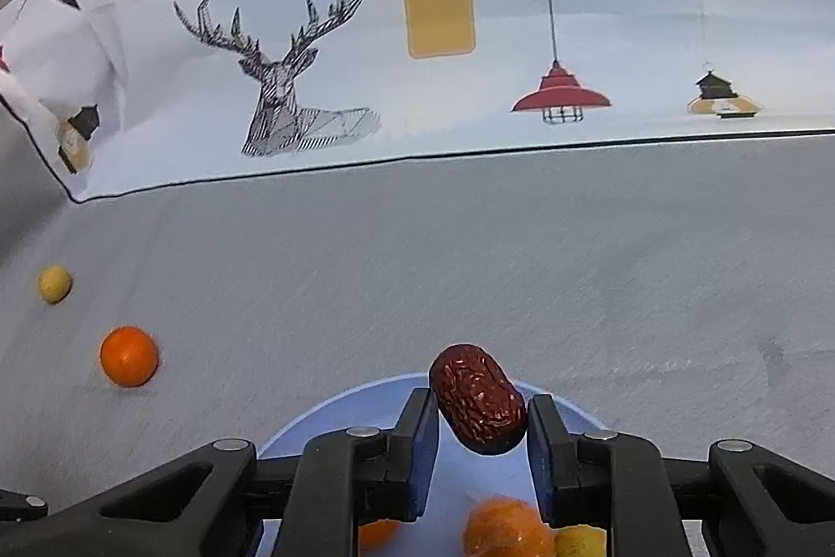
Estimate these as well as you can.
the wrinkled date span across (mm): 17
nearer item, the yellow fruit at (x=581, y=545) vs the blue plate: yellow fruit
greater camera distance (the orange fruit at (x=505, y=537), the wrinkled date): orange fruit
